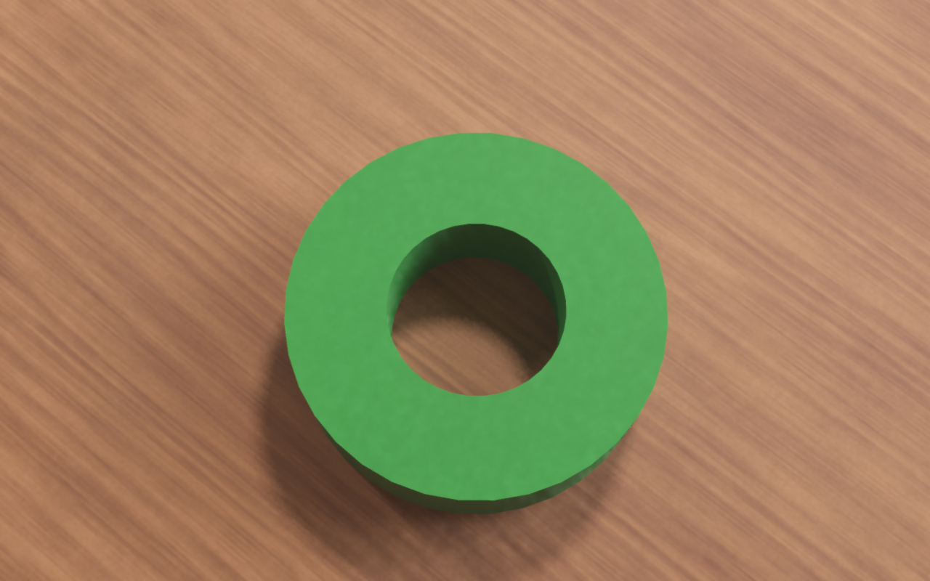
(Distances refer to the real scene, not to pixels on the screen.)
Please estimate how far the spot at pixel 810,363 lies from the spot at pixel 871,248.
about 27 mm
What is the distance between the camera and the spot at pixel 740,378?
about 232 mm
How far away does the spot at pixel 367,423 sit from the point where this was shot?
about 209 mm
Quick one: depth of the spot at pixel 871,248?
about 240 mm
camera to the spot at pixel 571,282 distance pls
about 217 mm
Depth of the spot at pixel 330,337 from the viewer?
about 214 mm
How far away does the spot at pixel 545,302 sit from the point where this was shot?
about 236 mm
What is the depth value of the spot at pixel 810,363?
about 233 mm
